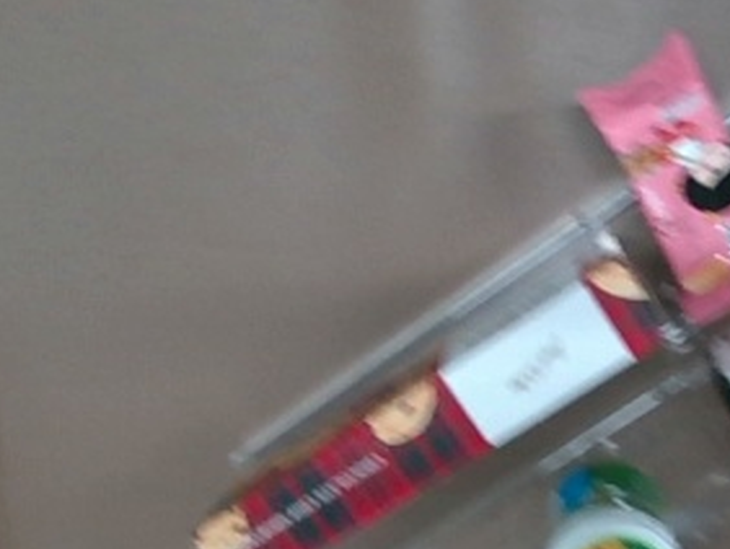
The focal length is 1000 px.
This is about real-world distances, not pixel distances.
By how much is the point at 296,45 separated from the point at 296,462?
22.1cm

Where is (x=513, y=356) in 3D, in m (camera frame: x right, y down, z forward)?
(0.065, 0.036, 0.428)

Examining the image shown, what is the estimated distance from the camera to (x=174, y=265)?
575 millimetres

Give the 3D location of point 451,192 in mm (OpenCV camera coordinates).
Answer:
(47, -42, 538)

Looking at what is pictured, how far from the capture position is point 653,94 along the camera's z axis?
0.45m

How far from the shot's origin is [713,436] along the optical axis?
0.51 metres

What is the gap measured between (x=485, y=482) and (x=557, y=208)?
153 mm

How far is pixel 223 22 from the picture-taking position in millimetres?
553

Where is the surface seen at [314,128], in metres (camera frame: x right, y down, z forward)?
(-0.025, -0.076, 0.549)

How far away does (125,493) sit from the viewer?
59.7 cm

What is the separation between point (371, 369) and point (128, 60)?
0.21m

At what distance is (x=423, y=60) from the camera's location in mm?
533

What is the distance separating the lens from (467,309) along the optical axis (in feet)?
1.77

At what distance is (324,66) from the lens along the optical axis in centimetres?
54.4

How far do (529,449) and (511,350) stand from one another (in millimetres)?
115

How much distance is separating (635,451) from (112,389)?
299 millimetres

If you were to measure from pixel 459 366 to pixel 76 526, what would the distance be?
0.30 metres

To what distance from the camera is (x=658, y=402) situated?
509 mm
